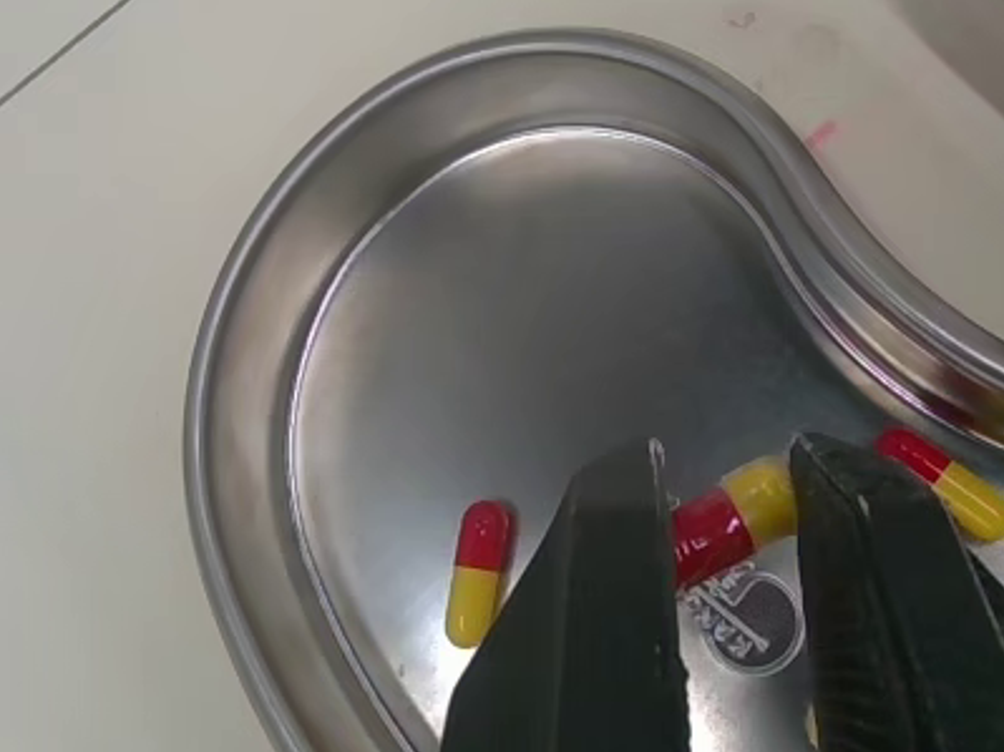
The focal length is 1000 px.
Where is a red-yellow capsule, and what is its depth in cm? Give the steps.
Pixel: (481, 562)
Opposite edges: (468, 648), (491, 501)
Span in the image = sqrt((491 - 468)^2 + (648 - 501)^2) = 149 px
Physical span: about 2.4 cm
Depth = focal length * physical span / span in the image = 1000 * 2.4 / 149 = 16.1 cm
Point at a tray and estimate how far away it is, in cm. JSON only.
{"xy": [559, 247], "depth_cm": 16.4}
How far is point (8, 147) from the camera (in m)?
0.214
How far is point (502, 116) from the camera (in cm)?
17.2
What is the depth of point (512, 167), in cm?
17.0
